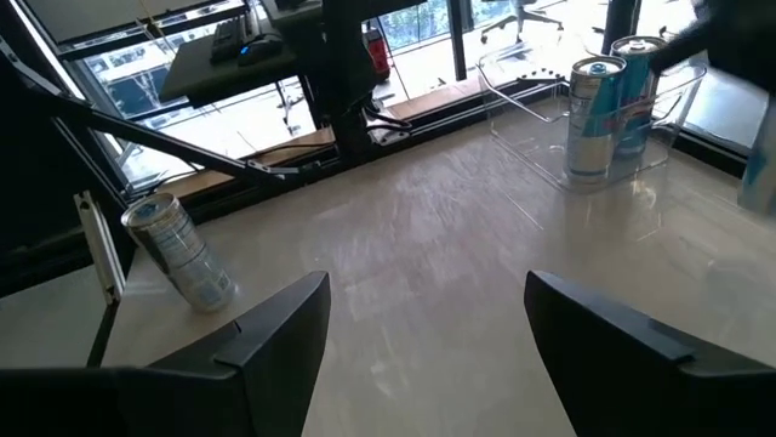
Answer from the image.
If the blue can at 634,49 and the silver can at 158,223 swapped places, which way would the blue can at 634,49 have to move across the image, right or left? -> left
Placing cropped thumbnails of the blue can at 634,49 and the silver can at 158,223 side by side in their original left-to-right order, which would be at the left end, the silver can at 158,223 or the blue can at 634,49? -> the silver can
